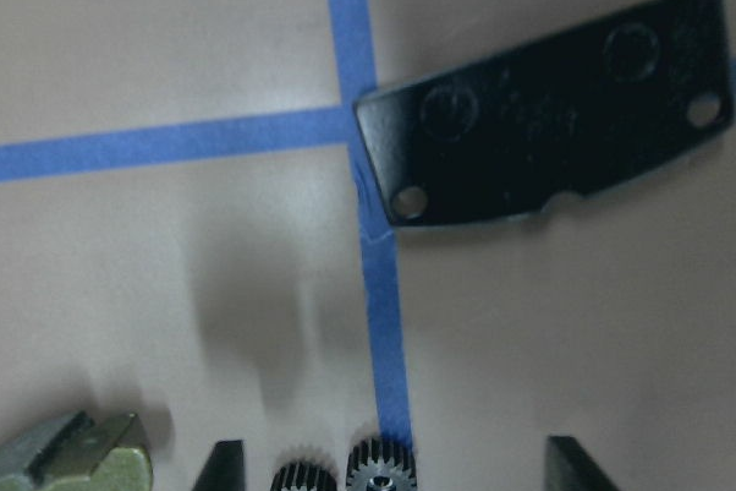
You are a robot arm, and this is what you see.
distance from fingertips to the gear at (x=382, y=483) = 22 mm.
